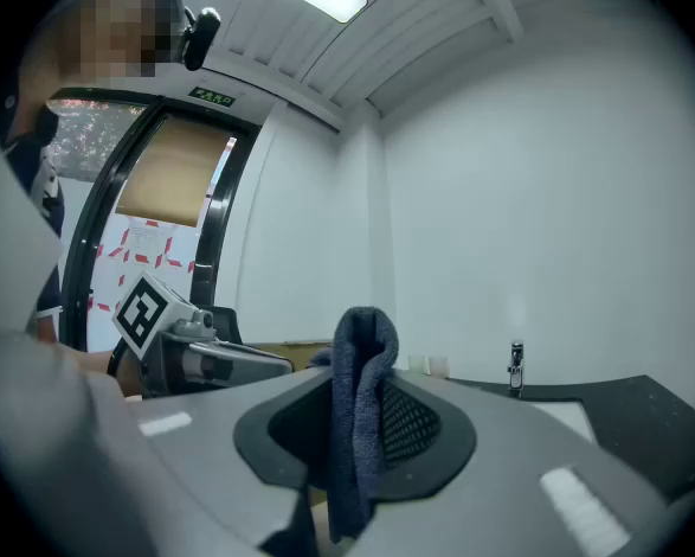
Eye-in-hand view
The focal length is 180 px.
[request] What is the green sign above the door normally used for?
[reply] Showing the emergency exit
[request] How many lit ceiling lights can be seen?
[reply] There is one lit ceiling light.
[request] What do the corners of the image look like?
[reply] Dark, with heavy vignetting
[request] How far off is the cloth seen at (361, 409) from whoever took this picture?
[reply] 3.3 inches
